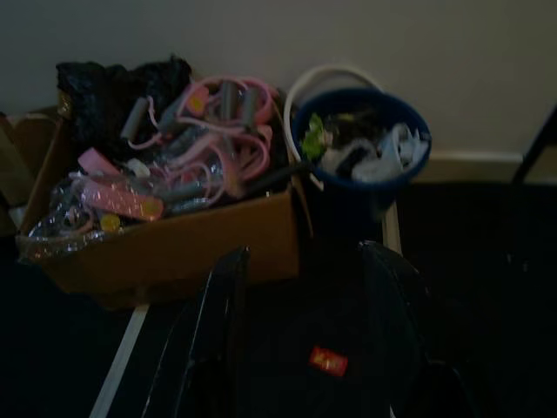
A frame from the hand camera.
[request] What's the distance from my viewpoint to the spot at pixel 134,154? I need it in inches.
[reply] 30.7 in
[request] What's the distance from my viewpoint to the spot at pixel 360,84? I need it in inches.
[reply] 35.1 in
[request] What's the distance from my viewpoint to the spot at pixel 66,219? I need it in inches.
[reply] 25.4 in
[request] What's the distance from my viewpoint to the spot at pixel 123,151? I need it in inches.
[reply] 30.6 in
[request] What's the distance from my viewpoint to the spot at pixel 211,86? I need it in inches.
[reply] 31.6 in
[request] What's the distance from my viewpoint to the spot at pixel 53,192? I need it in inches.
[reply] 27.4 in
